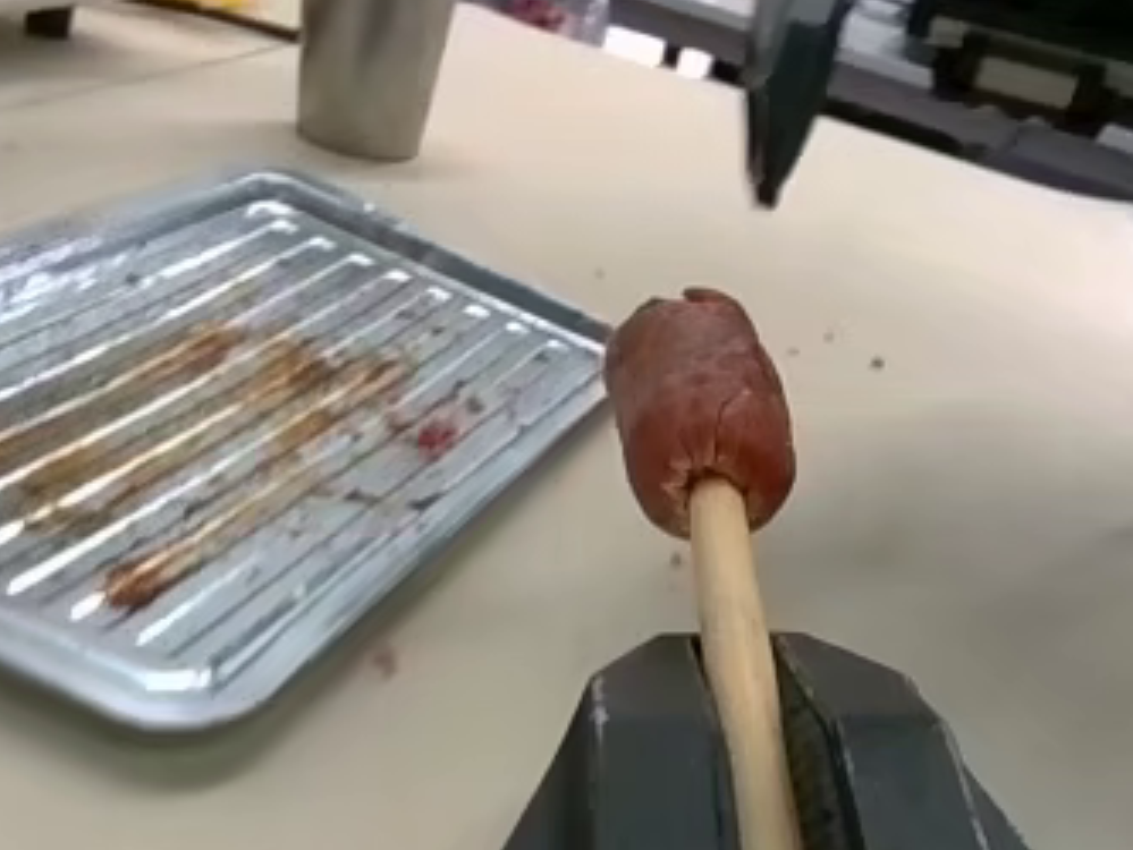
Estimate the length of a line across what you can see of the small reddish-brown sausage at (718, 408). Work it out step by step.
Physical size ≈ 1.7 cm
Edges: (621, 432), (783, 393)
Size in the image = √((783 − 621)² + (432 − 393)²) = 167 px
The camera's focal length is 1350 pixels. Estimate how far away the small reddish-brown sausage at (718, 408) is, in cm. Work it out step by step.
Depth = focal length × physical size / size in the image = 1350 × 1.7 / 167 = 13.7 cm
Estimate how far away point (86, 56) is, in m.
0.544
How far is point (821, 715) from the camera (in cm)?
8.1
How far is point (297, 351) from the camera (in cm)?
34.2
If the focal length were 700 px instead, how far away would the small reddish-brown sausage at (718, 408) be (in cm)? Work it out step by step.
Depth = focal length × physical size / size in the image = 700 × 1.7 / 167 = 7.1 cm
